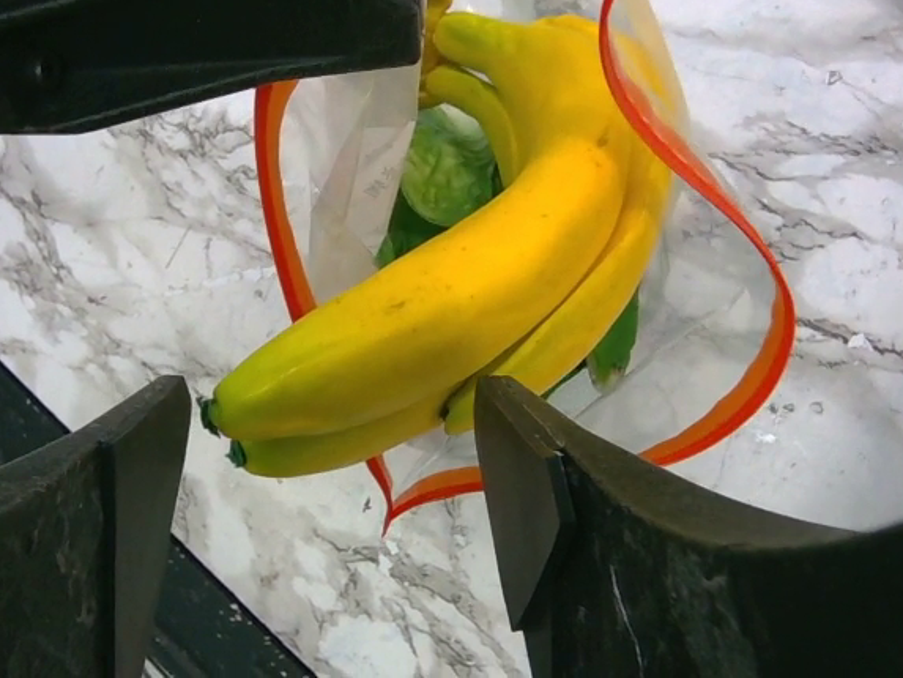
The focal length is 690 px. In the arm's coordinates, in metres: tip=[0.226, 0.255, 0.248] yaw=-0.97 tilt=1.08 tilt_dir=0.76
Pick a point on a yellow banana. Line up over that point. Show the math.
Yellow banana: pixel (416, 327)
Going straight down, the gripper lands at: (333, 388)
Gap right in the picture: about 0.020 m
Gap up in the picture: about 0.012 m
Picture right, in the arm's axes = (cos(yaw), sin(yaw)) = (cos(-0.97), sin(-0.97)) = (0.565, -0.825)
Picture up, in the arm's axes = (-sin(yaw), cos(yaw)) = (0.825, 0.565)
Move = gap right * picture right + gap up * picture up = 0.020 * (0.565, -0.825) + 0.012 * (0.825, 0.565) = (0.021, -0.010) m
Target = tip + move = (0.226, 0.255) + (0.021, -0.010) = (0.247, 0.245) m
Distance to move = sqrt(0.021^2 + (-0.010)^2) = 0.023 m
Lined up before the move (within 0.02 m)? 0.023 >= 0.02, so no
